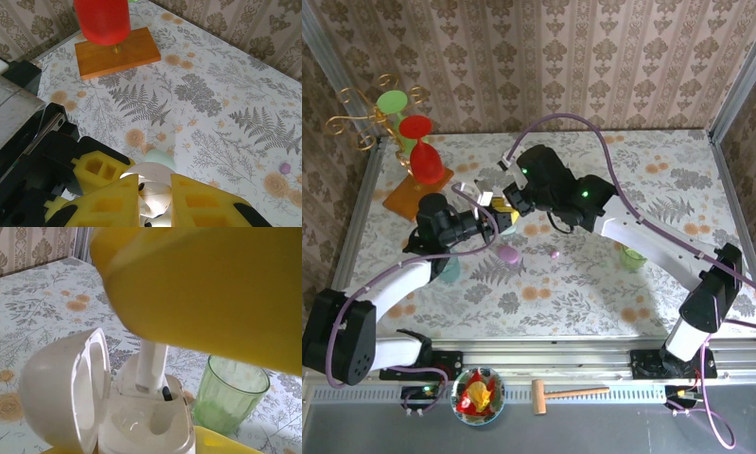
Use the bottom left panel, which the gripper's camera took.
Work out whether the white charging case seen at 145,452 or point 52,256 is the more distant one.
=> point 52,256
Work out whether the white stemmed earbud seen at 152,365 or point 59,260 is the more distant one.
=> point 59,260
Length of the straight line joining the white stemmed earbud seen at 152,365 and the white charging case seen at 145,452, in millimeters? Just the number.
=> 23
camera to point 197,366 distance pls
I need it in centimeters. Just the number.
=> 55.2
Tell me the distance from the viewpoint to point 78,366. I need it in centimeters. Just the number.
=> 6.6
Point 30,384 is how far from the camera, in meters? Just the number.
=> 0.063
